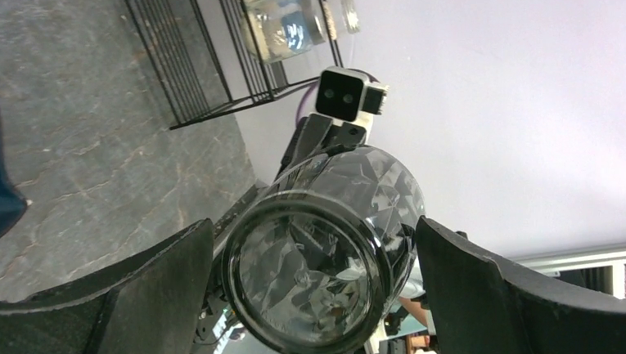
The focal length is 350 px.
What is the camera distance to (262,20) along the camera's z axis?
18.81 inches

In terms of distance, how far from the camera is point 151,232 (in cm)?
44.5

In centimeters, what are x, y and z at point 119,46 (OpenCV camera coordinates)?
(-24.9, -16.9, 45.7)

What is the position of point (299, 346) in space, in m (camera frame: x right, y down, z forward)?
(-0.005, 0.060, 0.123)

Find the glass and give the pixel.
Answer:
(317, 262)

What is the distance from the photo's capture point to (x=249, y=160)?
2.497 ft

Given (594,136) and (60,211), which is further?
(594,136)

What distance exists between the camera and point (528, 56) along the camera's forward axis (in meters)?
0.64

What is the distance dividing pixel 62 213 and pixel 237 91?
446 millimetres

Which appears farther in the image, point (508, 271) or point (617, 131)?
point (617, 131)

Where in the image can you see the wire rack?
(212, 66)

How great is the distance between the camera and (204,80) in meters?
0.63

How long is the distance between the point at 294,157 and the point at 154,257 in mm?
172

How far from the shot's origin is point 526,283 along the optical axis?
0.08m

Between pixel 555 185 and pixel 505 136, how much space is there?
0.15m

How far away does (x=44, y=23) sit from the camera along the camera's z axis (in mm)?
362

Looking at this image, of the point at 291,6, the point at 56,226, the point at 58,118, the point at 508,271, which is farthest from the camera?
the point at 291,6

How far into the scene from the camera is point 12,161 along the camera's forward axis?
1.003 ft

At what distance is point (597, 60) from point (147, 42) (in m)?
0.75
